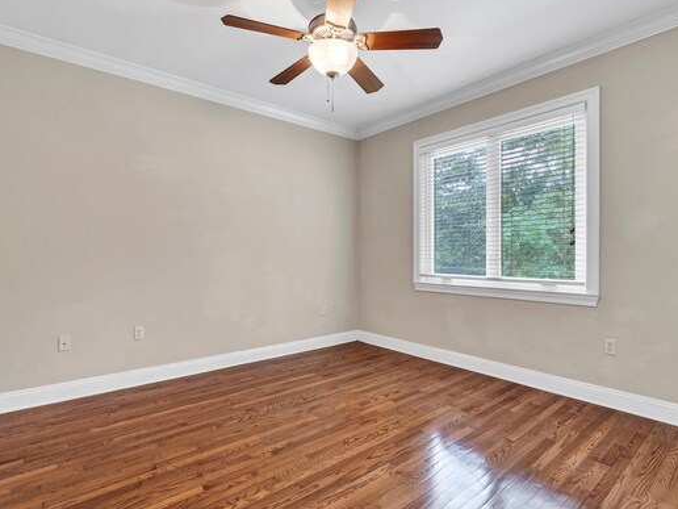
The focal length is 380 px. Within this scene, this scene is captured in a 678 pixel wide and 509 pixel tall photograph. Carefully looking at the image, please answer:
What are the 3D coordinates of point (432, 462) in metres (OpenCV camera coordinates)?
(0.53, 1.15, 2.05)

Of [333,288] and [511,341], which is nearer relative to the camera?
[511,341]

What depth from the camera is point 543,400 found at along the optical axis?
2.84m

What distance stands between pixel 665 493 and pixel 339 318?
3.45m

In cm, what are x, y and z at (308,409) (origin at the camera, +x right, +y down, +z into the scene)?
(-22, 115, 279)

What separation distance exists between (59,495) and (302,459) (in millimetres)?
1160

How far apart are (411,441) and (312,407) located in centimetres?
85

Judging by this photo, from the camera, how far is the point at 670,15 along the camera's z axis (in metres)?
2.39

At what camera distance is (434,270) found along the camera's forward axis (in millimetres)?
4139

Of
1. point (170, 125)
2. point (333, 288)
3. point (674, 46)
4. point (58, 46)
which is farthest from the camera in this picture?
point (333, 288)

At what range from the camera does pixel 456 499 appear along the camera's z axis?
68.3 inches

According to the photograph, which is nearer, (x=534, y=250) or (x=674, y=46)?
(x=674, y=46)

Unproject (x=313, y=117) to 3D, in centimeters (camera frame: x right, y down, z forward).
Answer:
(-29, -160, 444)

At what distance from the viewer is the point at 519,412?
8.68 feet

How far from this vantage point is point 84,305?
313 centimetres

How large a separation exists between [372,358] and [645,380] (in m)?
2.39

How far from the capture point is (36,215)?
2946mm

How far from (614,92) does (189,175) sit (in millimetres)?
3601

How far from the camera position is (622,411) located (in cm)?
261

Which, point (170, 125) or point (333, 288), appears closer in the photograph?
point (170, 125)

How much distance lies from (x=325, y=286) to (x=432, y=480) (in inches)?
116

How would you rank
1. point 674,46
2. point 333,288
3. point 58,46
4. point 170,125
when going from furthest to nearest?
point 333,288
point 170,125
point 58,46
point 674,46

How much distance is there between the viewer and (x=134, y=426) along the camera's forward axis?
2574mm
